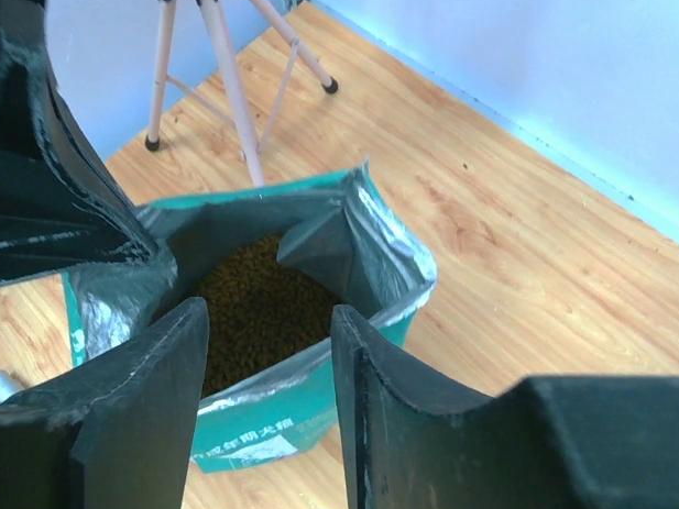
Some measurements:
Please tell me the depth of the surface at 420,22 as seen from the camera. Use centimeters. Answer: 64.3
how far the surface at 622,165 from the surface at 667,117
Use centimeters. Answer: 8.7
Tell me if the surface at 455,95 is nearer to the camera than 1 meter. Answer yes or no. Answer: yes
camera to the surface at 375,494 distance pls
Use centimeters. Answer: 7.9
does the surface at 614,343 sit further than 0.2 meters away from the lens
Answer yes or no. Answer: yes
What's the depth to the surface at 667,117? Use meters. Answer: 0.517
